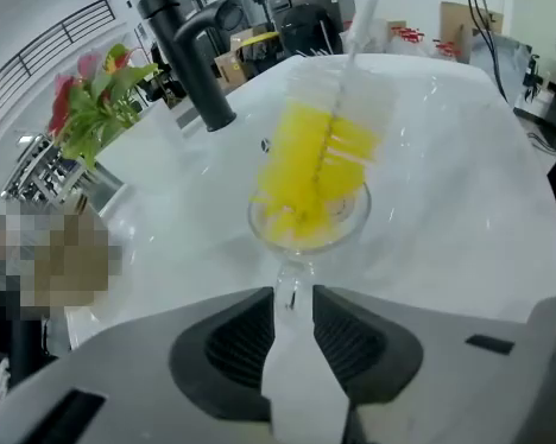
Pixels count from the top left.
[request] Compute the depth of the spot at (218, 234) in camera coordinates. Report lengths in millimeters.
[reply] 121 millimeters
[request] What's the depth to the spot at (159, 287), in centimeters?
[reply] 11.1 centimeters
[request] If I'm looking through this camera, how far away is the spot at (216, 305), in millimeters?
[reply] 79 millimeters
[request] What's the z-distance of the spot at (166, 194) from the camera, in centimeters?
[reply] 16.5 centimeters
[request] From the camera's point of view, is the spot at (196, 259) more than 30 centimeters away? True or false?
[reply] false
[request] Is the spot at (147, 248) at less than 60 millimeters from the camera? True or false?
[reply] false
